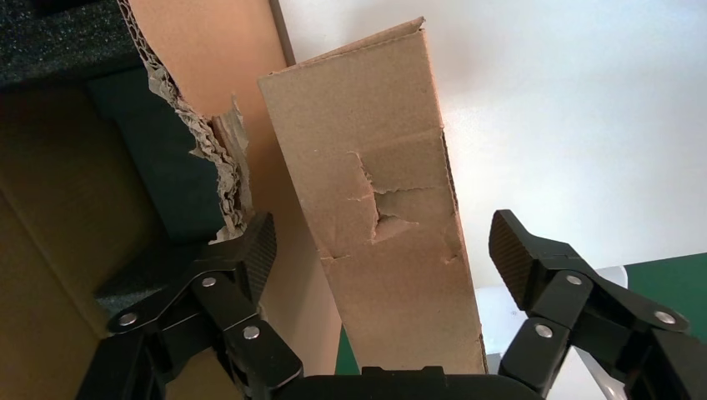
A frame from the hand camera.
the spot at pixel x=653, y=312 observed depth:
3.7 inches
the box at pixel x=375, y=150 to the spot at pixel x=112, y=282 straight line:
17.5 inches
depth difference (the spot at pixel x=575, y=183 farther than the box at pixel x=375, y=150):
9.3 inches
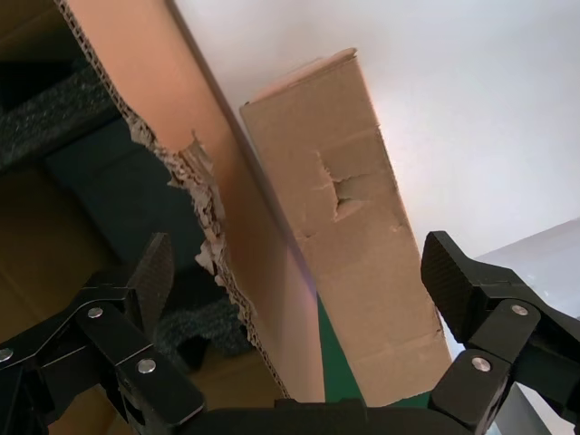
the table at pixel x=516, y=109 observed depth:
15.4 inches
the table at pixel x=516, y=109 to the spot at pixel x=153, y=120 straight line:
13.6 inches
depth difference (the spot at pixel x=23, y=155 farther than the spot at pixel x=153, y=120):
5.6 inches
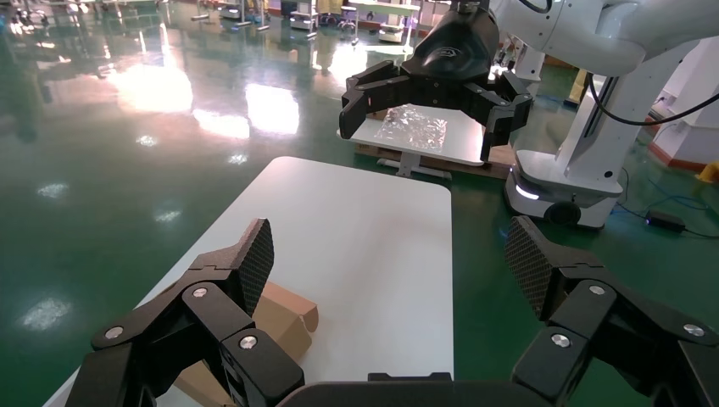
the spot at pixel x=629, y=88 observed depth:
30.7 inches
